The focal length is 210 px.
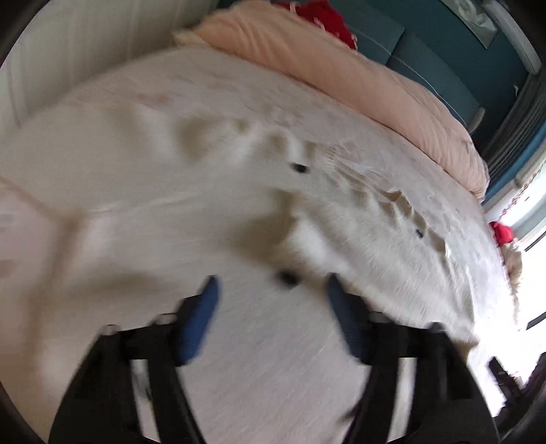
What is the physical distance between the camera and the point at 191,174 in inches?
6.40

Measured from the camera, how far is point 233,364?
98 millimetres

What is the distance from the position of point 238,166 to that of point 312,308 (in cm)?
13.6

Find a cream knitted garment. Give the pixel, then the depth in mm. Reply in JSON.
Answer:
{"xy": [341, 212], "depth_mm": 202}

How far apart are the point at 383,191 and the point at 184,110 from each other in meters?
0.286

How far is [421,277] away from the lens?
0.643ft

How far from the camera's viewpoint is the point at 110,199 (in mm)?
122

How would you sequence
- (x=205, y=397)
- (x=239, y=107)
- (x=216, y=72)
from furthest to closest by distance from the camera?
(x=216, y=72)
(x=239, y=107)
(x=205, y=397)

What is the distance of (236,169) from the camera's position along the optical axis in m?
0.184

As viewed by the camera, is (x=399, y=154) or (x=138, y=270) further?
(x=399, y=154)

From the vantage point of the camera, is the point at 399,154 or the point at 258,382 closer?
the point at 258,382

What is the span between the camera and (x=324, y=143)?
28.0 cm

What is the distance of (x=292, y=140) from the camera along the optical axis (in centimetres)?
25.0

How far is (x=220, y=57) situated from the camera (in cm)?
37.3

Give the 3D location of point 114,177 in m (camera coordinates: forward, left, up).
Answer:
(0.131, 0.128, 0.036)

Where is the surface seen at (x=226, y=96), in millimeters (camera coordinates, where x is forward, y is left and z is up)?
(261, 66, 182)

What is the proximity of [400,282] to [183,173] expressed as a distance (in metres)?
0.229

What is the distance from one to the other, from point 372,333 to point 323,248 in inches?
4.14
